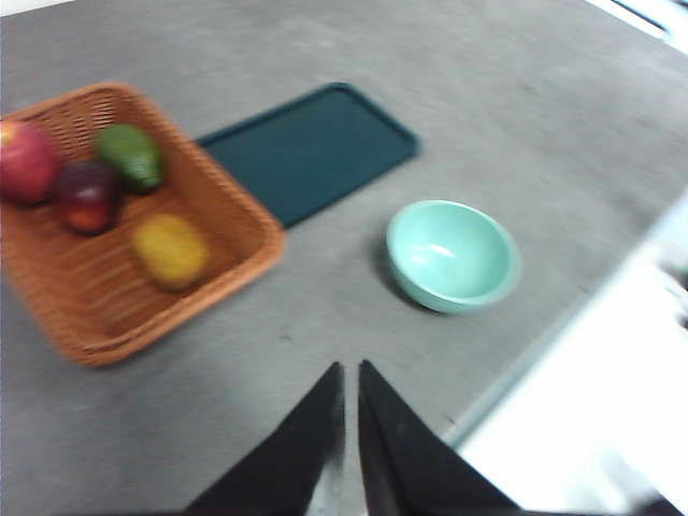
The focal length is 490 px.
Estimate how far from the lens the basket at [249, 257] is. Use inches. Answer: Roughly 17.8 inches from the viewpoint.
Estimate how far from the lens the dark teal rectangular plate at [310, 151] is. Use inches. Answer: Roughly 23.1 inches from the viewpoint.
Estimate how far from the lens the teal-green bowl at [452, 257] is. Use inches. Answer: Roughly 19.9 inches from the viewpoint.
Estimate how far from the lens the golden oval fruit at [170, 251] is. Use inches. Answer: Roughly 16.3 inches from the viewpoint.
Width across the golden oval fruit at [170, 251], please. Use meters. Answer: Roughly 0.054 meters.
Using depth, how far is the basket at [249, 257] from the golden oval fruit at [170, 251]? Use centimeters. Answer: Looks like 7.0 centimeters.
